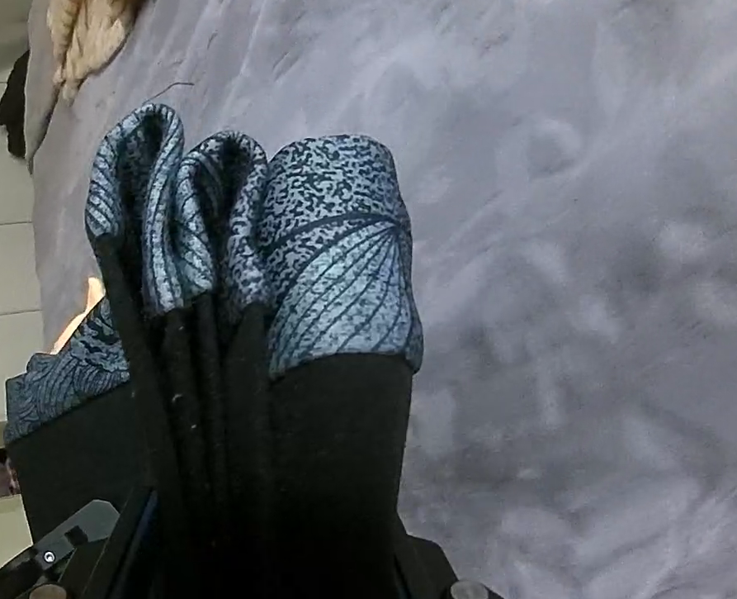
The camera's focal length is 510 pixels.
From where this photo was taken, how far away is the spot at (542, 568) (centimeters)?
16.0
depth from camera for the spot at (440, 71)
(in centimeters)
19.8
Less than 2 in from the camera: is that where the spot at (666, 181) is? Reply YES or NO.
NO
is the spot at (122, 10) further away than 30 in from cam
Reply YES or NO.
NO
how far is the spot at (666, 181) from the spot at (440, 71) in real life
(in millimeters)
109
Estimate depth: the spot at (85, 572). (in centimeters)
7.2
